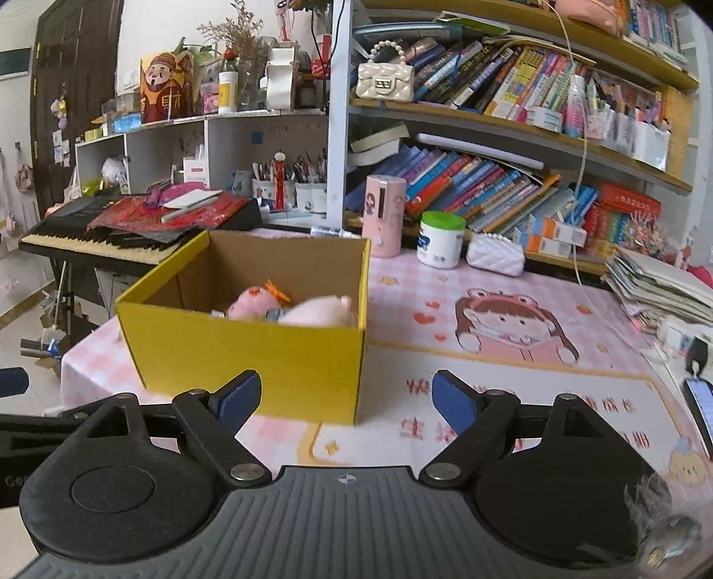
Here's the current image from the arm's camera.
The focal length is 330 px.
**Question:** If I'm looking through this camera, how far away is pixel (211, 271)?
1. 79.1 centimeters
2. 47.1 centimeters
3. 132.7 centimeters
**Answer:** 2

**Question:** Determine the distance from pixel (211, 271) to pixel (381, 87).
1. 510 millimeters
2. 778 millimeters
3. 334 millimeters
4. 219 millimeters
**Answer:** 1

